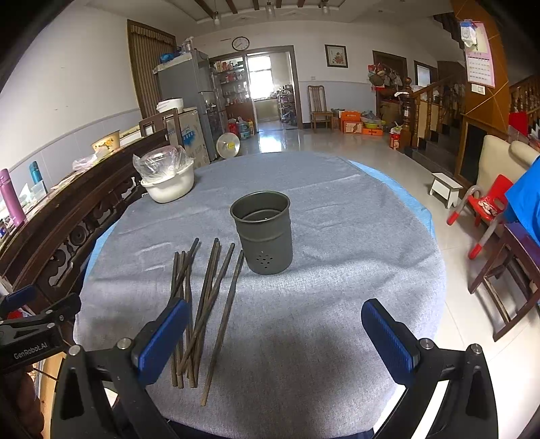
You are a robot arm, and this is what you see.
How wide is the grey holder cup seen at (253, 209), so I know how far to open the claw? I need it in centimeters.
Around 7.0 centimeters across.
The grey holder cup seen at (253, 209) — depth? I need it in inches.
Roughly 11.9 inches from the viewpoint.
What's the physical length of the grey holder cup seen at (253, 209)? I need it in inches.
That's around 4.8 inches.
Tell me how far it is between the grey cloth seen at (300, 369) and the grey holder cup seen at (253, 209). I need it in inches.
Roughly 8.8 inches in a straight line.
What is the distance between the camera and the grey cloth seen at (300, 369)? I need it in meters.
Maybe 0.191 meters.
